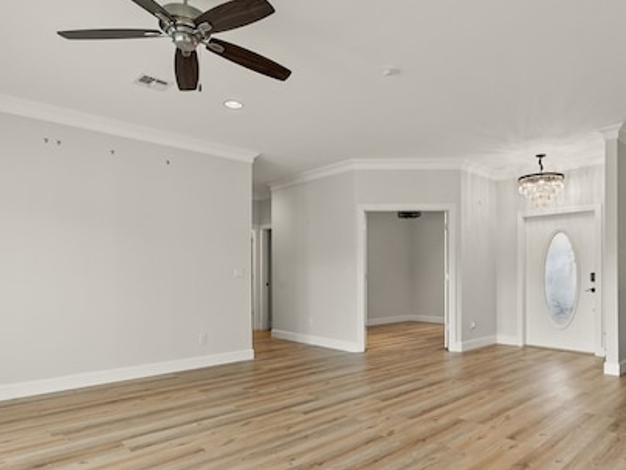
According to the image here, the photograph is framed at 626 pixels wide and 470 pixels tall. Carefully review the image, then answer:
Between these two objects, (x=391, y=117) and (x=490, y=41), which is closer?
(x=490, y=41)

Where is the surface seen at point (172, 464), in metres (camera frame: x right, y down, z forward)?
(-0.89, 1.49, 2.87)

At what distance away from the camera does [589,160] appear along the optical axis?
19.5 feet

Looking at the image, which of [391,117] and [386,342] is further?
[386,342]

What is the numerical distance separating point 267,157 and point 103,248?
2.54 meters

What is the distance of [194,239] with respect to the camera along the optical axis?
5884 millimetres

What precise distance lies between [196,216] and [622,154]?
17.6 ft

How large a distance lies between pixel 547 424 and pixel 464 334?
3195 millimetres

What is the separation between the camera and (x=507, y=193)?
702cm

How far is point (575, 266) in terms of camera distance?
6.13 metres

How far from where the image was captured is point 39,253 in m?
4.89

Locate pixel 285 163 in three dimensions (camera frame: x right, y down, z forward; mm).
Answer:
(-365, -1075, 7000)

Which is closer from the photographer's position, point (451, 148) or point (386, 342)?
point (451, 148)

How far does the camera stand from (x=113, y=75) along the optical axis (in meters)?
4.14

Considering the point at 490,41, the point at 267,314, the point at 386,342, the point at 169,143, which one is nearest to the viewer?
the point at 490,41

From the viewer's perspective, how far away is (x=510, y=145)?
5564 millimetres

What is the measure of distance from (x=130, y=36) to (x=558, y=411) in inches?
165

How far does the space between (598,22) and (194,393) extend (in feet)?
15.3

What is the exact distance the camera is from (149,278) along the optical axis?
18.0 ft

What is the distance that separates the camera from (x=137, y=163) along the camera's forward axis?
18.2 feet

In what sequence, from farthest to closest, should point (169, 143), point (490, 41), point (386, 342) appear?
1. point (386, 342)
2. point (169, 143)
3. point (490, 41)

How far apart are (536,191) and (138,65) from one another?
487cm

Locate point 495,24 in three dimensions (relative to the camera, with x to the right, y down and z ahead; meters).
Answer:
(1.23, -1.41, 2.90)
